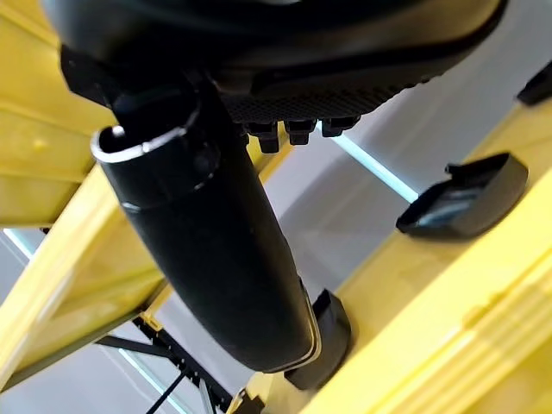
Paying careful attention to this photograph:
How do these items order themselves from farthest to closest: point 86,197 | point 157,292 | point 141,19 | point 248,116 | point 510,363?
point 157,292 > point 86,197 > point 510,363 > point 248,116 > point 141,19

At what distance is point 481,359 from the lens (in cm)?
22.0

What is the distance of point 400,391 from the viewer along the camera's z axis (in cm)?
26.5

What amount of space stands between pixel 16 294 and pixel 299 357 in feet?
1.208

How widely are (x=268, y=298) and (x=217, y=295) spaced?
0.042 ft

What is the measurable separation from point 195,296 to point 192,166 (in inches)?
1.27

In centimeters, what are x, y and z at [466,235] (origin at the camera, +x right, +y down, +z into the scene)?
(23.7, 3.0, 32.8)

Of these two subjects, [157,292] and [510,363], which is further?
[157,292]

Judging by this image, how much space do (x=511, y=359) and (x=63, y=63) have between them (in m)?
0.313

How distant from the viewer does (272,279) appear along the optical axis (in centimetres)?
6.5

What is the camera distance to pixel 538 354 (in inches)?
7.91

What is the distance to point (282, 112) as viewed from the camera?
63 millimetres

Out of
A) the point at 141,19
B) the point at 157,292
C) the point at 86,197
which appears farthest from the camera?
the point at 157,292

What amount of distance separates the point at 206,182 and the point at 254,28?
0.088ft

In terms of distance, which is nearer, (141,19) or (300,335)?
(141,19)

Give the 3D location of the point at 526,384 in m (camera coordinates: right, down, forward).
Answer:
(0.199, 0.138, 0.203)

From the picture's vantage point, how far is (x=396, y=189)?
91.8 cm

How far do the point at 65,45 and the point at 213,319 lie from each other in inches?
2.48

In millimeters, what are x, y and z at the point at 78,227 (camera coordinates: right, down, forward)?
(-215, 16, 283)

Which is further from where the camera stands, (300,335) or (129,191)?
(300,335)

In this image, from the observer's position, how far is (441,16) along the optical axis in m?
0.043

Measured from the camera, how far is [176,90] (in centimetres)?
4.7

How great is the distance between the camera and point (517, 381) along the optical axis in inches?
8.04
